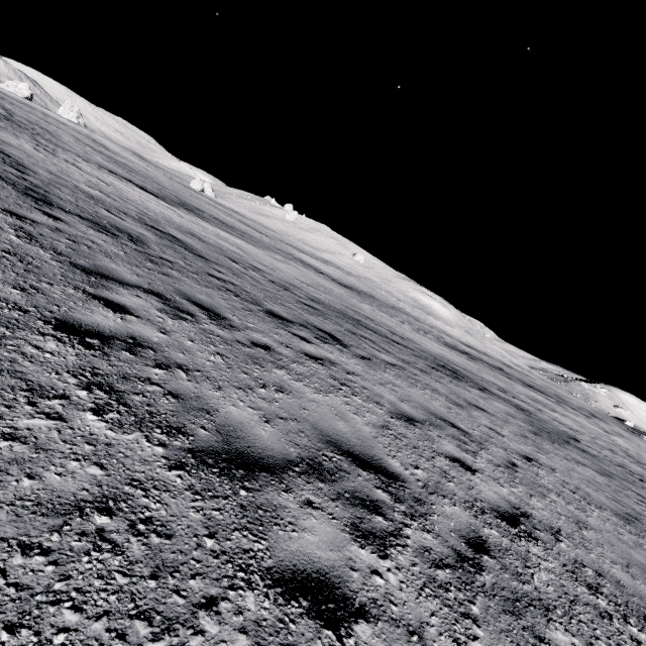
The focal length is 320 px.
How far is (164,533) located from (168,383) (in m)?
1.70

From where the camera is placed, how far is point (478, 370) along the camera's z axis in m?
22.5

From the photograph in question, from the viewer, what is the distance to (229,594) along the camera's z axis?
1797mm

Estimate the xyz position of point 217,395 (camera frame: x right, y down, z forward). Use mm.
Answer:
(-1182, 809, 3619)

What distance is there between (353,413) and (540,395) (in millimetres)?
33383

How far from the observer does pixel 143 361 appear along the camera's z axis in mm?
3480

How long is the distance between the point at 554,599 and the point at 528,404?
59.8 feet

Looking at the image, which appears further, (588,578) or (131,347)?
(588,578)

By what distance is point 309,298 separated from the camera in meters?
14.3

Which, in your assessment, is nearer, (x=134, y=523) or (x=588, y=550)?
(x=134, y=523)

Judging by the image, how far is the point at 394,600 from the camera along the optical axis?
7.59 ft

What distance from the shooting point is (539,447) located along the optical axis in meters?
9.59

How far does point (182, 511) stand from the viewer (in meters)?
2.11

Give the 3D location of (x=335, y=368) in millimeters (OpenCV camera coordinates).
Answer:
(265, 963, 6773)

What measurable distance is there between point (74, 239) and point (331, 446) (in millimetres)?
6010

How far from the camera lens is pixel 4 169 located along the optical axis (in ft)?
27.1

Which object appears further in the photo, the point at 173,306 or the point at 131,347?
the point at 173,306

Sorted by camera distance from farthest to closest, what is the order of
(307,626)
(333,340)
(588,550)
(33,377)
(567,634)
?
(333,340), (588,550), (567,634), (33,377), (307,626)

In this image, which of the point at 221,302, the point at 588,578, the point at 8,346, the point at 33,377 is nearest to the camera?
the point at 33,377

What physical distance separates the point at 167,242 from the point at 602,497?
13.7 meters

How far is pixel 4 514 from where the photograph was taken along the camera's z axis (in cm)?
161

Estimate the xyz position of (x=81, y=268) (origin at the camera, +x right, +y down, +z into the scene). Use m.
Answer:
(-3.68, -0.82, 4.92)

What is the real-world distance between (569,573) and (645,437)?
270 feet
